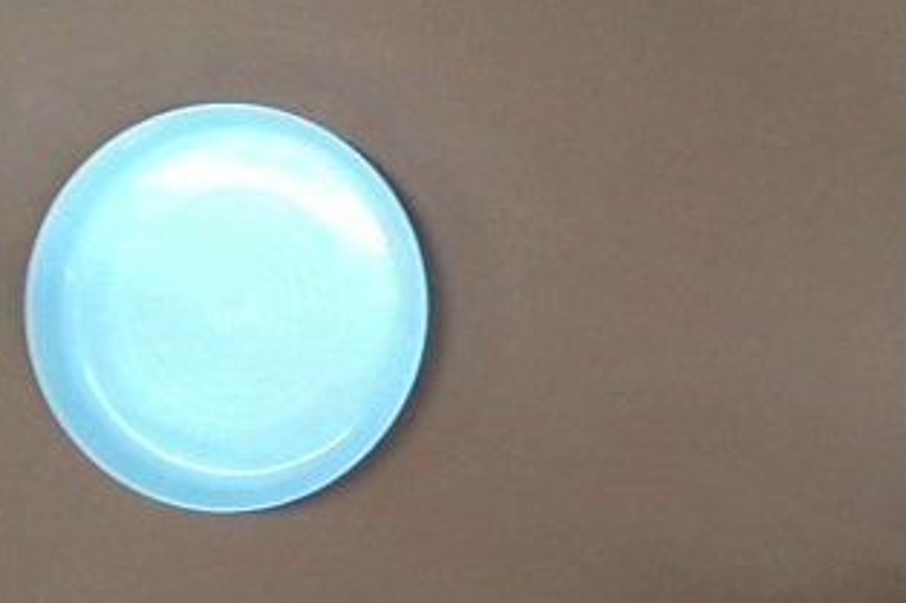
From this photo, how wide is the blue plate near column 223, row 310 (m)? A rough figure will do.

About 0.19 m.

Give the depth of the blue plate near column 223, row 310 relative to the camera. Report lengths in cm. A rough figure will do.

About 52 cm.

